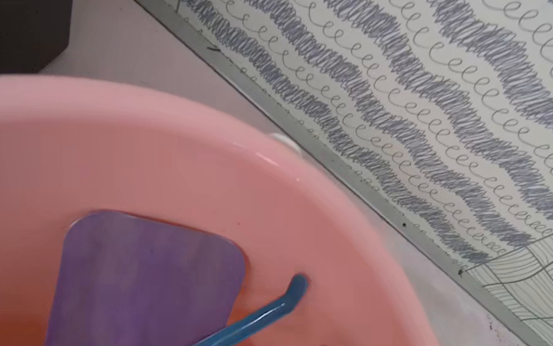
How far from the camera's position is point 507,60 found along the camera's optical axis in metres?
0.30

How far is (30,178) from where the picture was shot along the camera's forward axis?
148 mm

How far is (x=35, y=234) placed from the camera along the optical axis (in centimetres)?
17.2

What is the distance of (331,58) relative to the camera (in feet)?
1.25

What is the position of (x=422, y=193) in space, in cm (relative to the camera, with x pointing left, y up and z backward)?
(-15.6, -2.0, -41.5)

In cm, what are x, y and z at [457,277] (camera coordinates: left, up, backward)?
(-21.1, -11.3, -44.1)

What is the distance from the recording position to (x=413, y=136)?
14.99 inches

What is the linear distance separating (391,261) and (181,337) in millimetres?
105

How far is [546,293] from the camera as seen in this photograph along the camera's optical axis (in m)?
0.41

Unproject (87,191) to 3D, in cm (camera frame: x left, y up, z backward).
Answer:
(6.8, -0.8, -16.7)

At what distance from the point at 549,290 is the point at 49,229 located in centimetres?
46.4

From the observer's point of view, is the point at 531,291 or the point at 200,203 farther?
the point at 531,291

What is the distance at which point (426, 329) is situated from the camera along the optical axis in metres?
0.15

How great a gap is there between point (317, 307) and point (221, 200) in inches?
2.32

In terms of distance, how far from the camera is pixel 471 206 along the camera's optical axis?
0.39 m

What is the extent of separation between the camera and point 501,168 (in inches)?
13.78

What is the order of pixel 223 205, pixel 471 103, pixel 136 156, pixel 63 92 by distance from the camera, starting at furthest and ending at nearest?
pixel 471 103
pixel 223 205
pixel 136 156
pixel 63 92

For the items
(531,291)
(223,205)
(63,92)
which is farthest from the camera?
(531,291)

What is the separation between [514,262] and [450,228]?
78 mm

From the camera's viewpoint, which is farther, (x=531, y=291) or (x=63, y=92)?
(x=531, y=291)

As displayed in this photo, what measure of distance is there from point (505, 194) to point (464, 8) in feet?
0.55

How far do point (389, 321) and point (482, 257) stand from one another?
33.9 cm

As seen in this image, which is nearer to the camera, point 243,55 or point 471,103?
point 471,103
